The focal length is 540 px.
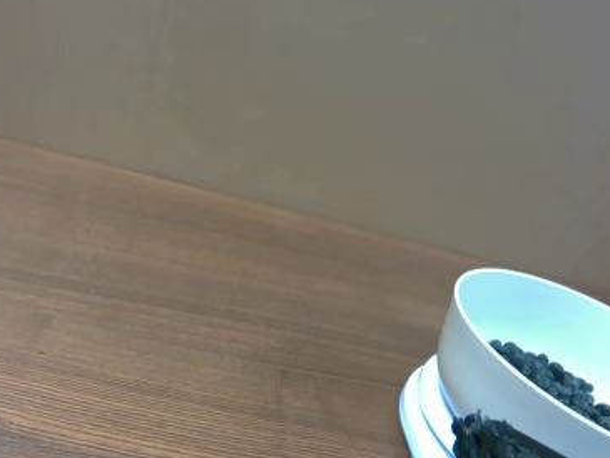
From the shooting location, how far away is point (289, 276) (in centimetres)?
50.6

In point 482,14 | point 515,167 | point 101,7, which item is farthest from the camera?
point 515,167

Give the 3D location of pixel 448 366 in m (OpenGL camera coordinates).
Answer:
(0.081, -0.080, -0.326)

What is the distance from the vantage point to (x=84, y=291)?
37.3cm

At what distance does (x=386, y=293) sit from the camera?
0.546 metres

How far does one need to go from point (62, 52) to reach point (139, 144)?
0.395 ft

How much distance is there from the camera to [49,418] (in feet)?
0.884

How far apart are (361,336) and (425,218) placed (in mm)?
247

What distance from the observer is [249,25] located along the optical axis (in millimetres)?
542

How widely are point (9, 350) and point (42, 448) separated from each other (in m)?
0.074

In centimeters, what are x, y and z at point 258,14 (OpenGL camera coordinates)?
(-4.7, 21.0, -53.9)

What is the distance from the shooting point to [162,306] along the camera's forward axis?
0.395 meters

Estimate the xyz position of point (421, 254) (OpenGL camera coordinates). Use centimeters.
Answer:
(13.3, -3.1, -66.1)

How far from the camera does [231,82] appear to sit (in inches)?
22.23

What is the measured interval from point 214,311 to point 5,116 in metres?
0.337

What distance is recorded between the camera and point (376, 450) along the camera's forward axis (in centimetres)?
34.6

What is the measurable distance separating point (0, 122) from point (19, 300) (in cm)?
29.4

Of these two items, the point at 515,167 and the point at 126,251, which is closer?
the point at 126,251

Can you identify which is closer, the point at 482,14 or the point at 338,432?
the point at 338,432

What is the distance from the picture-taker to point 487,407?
0.297 metres

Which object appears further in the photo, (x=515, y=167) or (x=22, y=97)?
(x=515, y=167)

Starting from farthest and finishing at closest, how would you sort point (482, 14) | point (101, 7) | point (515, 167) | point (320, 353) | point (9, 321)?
1. point (515, 167)
2. point (482, 14)
3. point (101, 7)
4. point (320, 353)
5. point (9, 321)

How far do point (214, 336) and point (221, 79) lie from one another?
0.292m
